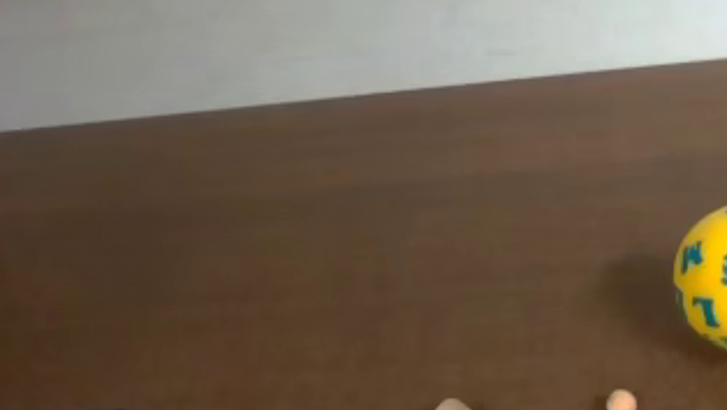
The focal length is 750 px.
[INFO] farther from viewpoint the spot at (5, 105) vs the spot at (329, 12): The spot at (5, 105).
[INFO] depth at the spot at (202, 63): 64.5 cm.
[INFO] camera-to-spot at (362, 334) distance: 38.3 cm.
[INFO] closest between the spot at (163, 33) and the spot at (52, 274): The spot at (52, 274).
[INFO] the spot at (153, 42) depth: 64.3 cm.
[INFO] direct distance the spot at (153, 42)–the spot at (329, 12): 14.8 cm.
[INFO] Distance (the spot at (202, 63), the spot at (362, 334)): 34.3 cm.
